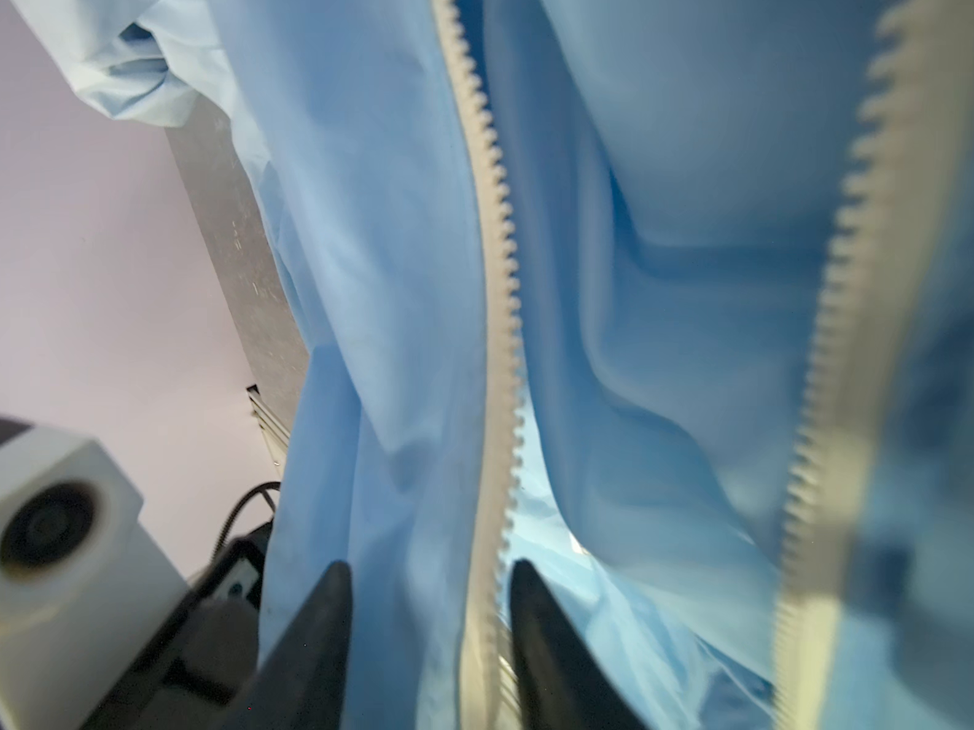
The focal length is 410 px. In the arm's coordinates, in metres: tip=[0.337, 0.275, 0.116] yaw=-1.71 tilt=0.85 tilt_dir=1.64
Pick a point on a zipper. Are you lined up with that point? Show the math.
Zipper: pixel (486, 672)
Going straight down, the gripper lands at: (424, 584)
Gap right in the image ≈ 0.021 m
Gap up in the image ≈ 0.006 m (measured parallel to the ground, though from here the point appears below the landing spot)
Image right, in the arm's axes = (cos(yaw), sin(yaw)) = (cos(-1.71), sin(-1.71)) = (-0.139, -0.990)
Image up, in the arm's axes = (-sin(yaw), cos(yaw)) = (0.990, -0.139)
Move = gap right × image right + gap up × image up = 0.021 × (-0.139, -0.990) + 0.006 × (0.990, -0.139) = (0.003, -0.022) m
New position = tip + move = (0.337, 0.275) + (0.003, -0.022) = (0.340, 0.253) m
Distance to move = √(0.003² + (-0.022)²) = 0.022 m
Lined up (within 0.02 m)? 0.022 ≥ 0.02, so no
